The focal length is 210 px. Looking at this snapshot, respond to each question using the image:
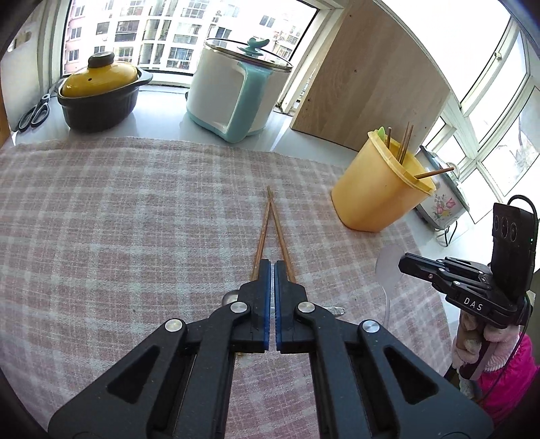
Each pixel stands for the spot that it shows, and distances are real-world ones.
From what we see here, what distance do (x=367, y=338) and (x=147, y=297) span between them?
0.598 feet

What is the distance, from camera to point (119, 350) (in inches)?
4.51

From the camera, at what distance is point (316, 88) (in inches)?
15.78

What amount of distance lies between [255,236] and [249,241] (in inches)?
0.46

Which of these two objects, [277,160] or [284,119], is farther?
[284,119]

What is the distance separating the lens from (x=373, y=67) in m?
0.373

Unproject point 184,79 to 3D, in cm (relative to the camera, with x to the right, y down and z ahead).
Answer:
(-20.8, -32.4, 39.4)

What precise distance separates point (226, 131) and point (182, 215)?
0.147 metres

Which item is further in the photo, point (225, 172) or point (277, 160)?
point (277, 160)

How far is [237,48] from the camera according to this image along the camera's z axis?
0.265 metres

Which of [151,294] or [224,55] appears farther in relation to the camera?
[224,55]

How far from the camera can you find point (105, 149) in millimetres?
221

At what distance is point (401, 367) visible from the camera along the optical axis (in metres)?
0.045

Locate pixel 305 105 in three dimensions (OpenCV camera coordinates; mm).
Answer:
(79, -247, 429)

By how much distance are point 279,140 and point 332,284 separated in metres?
0.296

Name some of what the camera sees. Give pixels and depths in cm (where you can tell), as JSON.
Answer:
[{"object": "wooden board", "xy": [368, 74], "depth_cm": 38.8}, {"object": "yellow lid", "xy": [101, 91]}]

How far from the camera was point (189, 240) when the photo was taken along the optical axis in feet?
0.689

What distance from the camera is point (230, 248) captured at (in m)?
0.226
